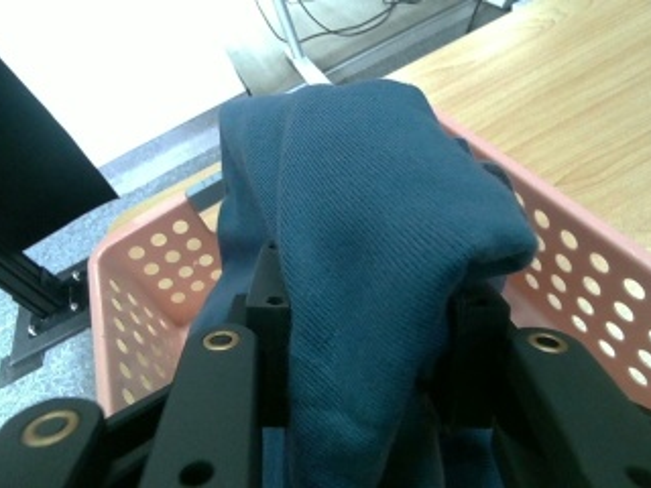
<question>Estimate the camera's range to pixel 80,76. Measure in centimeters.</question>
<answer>149.8</answer>
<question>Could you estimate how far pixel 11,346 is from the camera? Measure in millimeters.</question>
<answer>1381</answer>
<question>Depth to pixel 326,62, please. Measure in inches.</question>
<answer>74.8</answer>
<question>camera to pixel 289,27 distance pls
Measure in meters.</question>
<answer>1.780</answer>
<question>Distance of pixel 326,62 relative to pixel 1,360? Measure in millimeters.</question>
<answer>1629</answer>
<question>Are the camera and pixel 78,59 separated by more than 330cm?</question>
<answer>no</answer>
